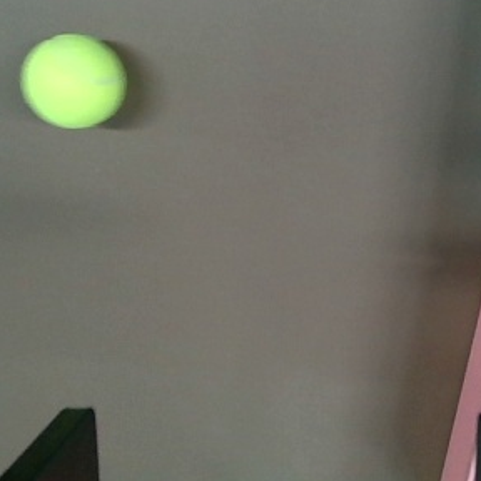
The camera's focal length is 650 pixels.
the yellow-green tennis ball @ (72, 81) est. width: 7.2 centimetres.
